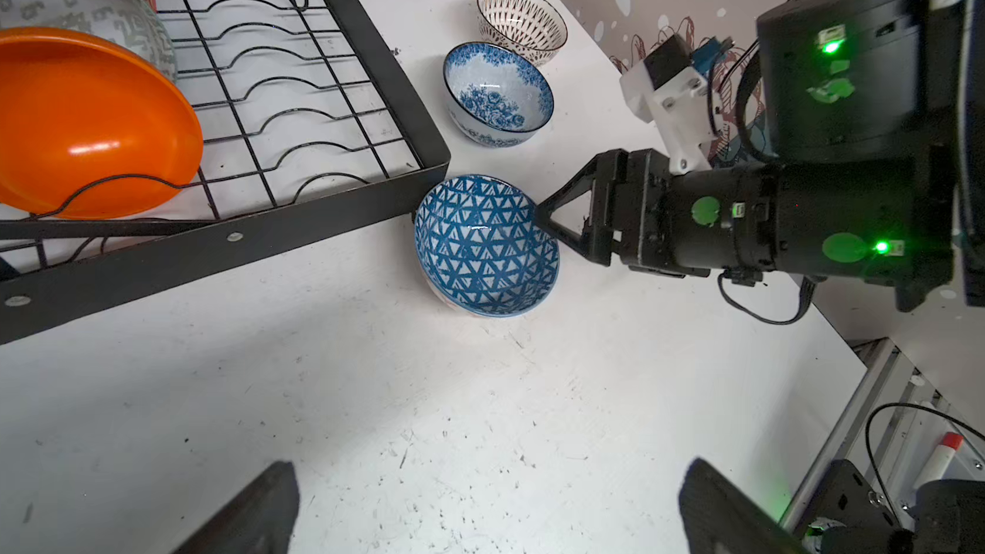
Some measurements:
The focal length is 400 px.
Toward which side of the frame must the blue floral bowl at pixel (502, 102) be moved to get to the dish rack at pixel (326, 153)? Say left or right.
left
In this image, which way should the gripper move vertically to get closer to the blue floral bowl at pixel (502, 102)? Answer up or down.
up
